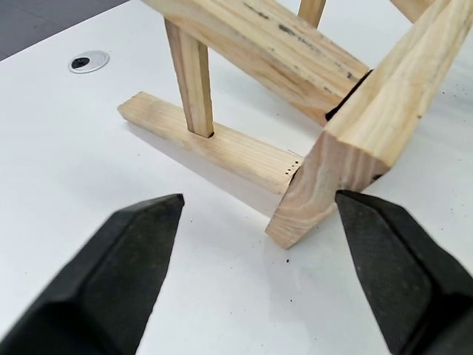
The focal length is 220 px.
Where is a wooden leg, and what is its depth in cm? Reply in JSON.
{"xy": [363, 140], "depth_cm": 8.5}
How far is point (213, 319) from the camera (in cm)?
16.6
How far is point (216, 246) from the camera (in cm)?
19.4
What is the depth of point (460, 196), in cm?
22.7
